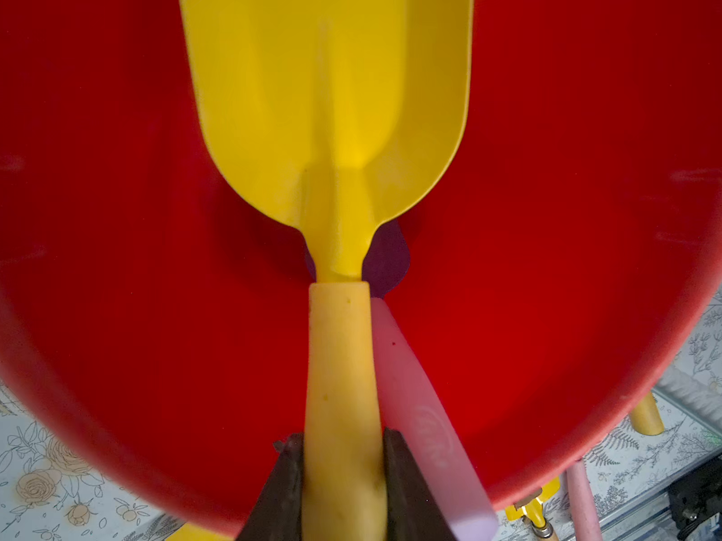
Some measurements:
The forward offset of the yellow hand trowel located at x=330, y=85 from the gripper's fingertips along the gripper's axis is 0.04m.
The vertical component of the yellow hand trowel located at x=330, y=85's offset from the gripper axis, in the wrist image, is 0.09m up.
